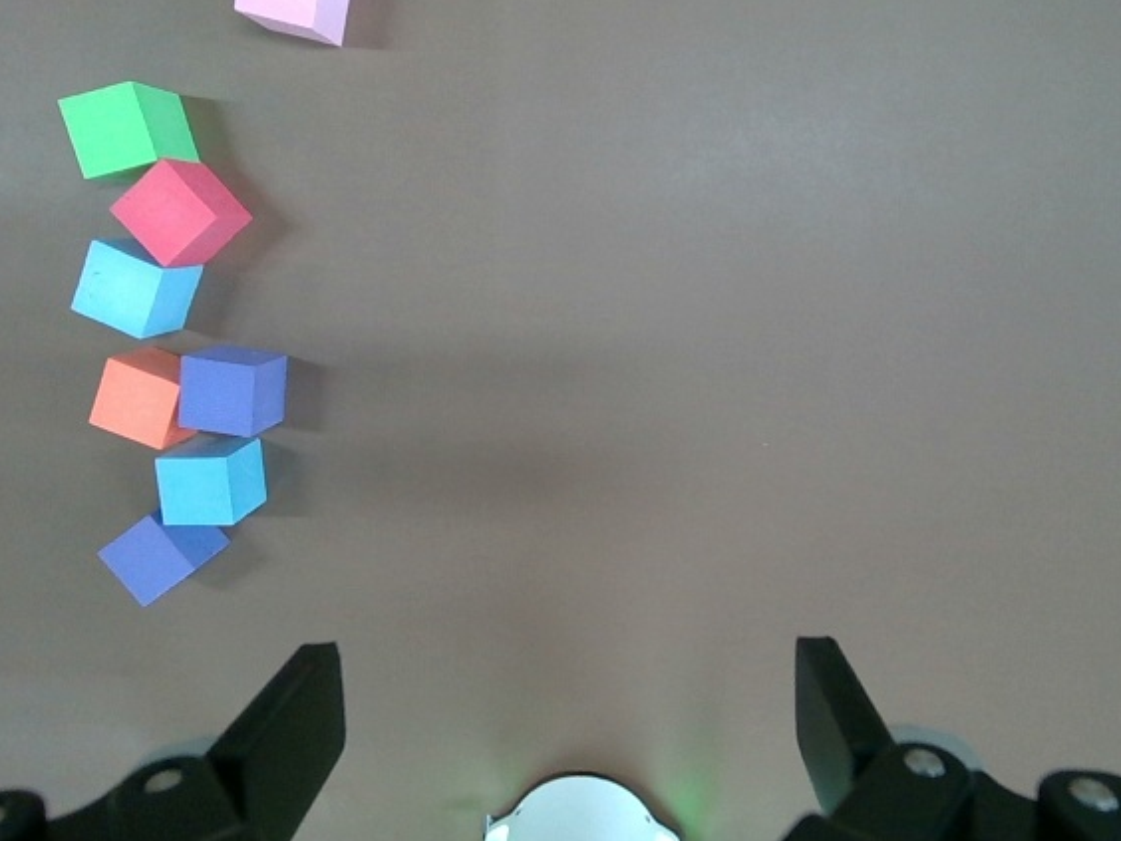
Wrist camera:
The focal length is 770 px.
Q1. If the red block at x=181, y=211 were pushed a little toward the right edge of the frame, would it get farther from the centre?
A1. No

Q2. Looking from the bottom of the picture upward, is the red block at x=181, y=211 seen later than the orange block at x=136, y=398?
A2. Yes

